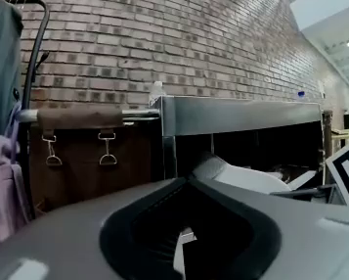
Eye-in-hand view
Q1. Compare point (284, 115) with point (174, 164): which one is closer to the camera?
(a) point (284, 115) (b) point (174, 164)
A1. (b) point (174, 164)

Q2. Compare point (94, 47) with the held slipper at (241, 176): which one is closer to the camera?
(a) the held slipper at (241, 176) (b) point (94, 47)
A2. (a) the held slipper at (241, 176)

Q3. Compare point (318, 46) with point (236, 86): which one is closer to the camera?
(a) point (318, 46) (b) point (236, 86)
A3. (b) point (236, 86)

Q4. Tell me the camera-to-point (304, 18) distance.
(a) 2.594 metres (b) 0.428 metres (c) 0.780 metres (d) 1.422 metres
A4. (d) 1.422 metres

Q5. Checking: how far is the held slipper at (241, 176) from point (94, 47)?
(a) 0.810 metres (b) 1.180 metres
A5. (a) 0.810 metres

